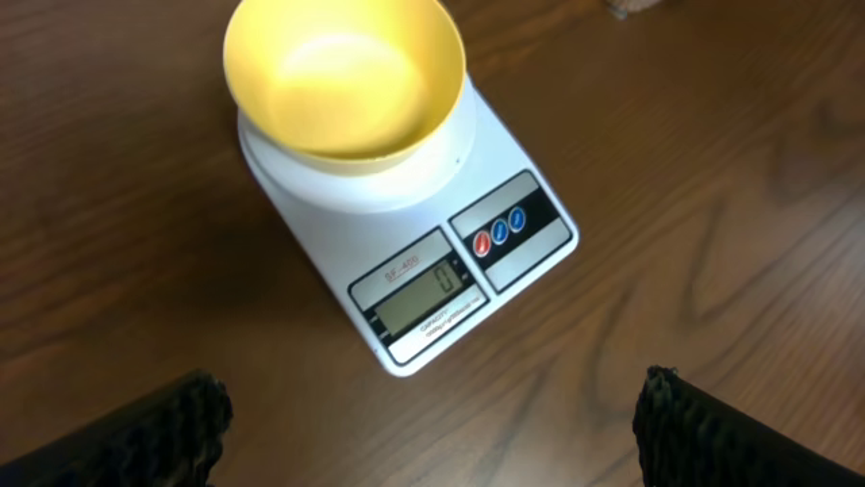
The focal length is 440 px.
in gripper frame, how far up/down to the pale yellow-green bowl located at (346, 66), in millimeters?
up 52

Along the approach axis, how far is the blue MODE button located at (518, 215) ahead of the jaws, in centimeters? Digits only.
18.8

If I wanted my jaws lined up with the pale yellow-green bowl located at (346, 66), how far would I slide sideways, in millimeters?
left 53

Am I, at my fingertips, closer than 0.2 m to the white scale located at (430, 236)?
yep

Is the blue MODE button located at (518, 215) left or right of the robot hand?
right

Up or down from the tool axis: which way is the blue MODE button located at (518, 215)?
down

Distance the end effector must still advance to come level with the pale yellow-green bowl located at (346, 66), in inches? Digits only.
8.3

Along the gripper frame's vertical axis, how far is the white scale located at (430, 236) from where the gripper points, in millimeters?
down 40

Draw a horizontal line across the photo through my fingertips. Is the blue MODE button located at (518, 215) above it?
yep

